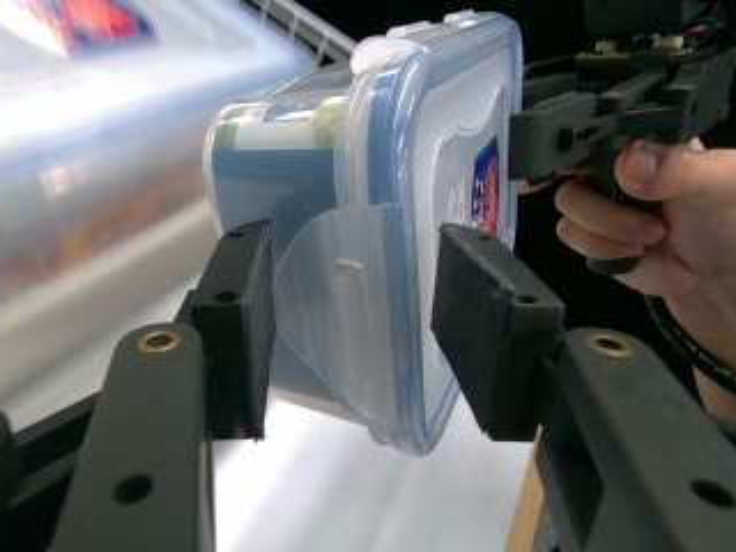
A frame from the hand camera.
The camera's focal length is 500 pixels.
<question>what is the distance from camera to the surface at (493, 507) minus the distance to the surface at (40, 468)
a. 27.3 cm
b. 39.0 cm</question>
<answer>b</answer>
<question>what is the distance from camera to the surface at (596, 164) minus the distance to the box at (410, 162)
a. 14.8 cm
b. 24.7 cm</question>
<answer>a</answer>
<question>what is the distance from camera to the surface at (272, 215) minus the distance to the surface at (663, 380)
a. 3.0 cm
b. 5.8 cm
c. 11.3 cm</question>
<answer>b</answer>
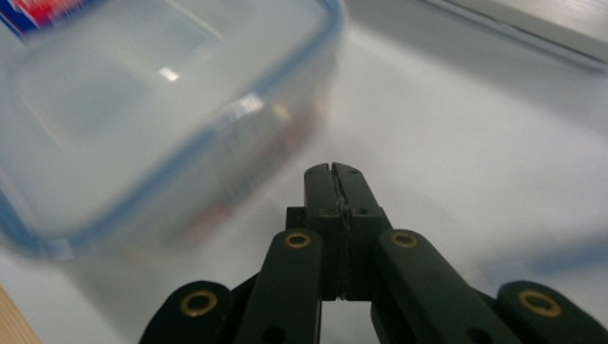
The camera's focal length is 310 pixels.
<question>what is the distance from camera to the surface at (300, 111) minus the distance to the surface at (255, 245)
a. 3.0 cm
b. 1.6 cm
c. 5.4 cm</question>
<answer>a</answer>
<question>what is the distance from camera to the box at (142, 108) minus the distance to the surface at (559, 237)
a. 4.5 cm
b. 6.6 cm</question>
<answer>a</answer>
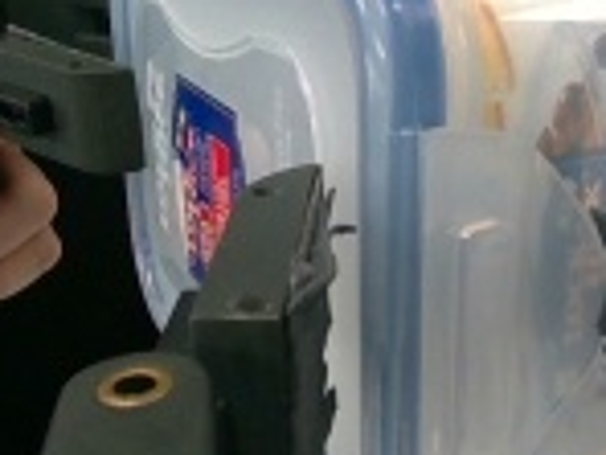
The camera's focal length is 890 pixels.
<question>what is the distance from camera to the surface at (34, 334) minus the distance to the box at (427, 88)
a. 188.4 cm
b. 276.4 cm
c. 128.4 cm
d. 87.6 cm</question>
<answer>c</answer>
